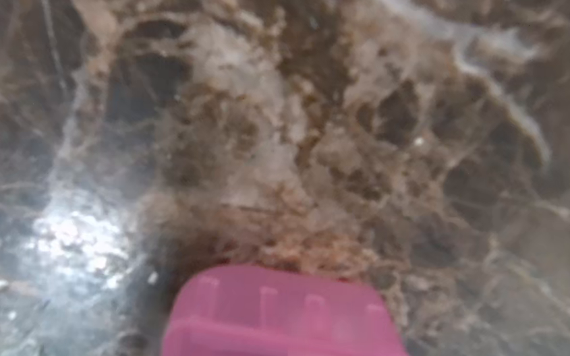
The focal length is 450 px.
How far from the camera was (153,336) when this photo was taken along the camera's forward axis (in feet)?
0.298

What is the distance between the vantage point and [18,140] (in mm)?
76

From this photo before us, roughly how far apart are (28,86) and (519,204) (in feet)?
0.291

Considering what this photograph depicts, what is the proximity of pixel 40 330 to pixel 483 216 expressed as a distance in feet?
0.293

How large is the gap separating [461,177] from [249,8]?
0.046 meters

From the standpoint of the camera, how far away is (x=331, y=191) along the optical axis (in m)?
0.083

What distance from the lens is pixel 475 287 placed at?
0.091 metres

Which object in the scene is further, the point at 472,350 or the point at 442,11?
the point at 472,350

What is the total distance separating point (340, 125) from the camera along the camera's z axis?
0.079 m

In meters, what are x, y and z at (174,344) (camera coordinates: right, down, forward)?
(-0.017, 0.024, 0.067)

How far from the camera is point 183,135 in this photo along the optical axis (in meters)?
0.078

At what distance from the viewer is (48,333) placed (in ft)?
0.292

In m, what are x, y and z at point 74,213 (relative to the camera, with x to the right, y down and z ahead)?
(-0.039, 0.006, 0.081)

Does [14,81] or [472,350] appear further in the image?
[472,350]

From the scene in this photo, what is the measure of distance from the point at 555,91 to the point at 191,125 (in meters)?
0.061

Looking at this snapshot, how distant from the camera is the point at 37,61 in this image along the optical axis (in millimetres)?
72

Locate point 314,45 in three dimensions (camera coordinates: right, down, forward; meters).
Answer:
(0.005, -0.020, 0.075)

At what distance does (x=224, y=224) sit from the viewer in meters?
0.084

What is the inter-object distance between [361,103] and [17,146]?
0.061 metres
